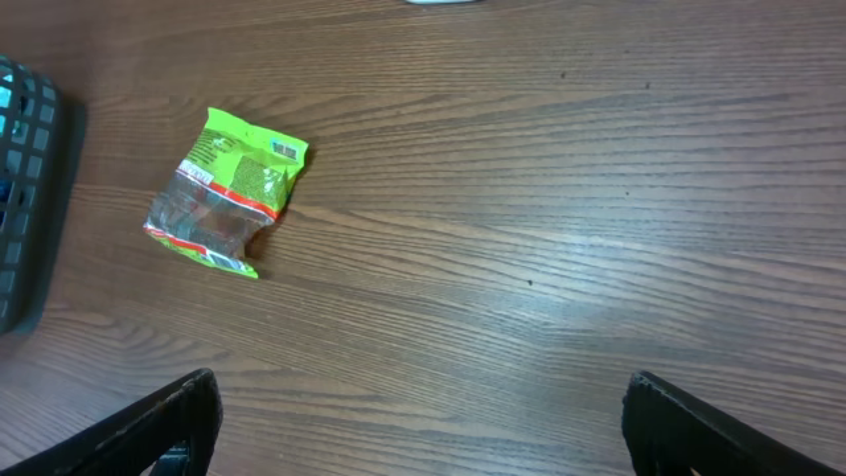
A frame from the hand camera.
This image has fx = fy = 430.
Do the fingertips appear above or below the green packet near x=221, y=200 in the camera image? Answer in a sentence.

In the camera image, the fingertips are below the green packet near x=221, y=200.

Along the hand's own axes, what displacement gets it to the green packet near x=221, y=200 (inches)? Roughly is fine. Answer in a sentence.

The fingertips will meet the green packet near x=221, y=200 after a gripper-frame move of 8 in left, 3 in down and 14 in forward.

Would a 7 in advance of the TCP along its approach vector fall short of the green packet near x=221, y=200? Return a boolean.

True

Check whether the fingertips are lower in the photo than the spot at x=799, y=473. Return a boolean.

False.

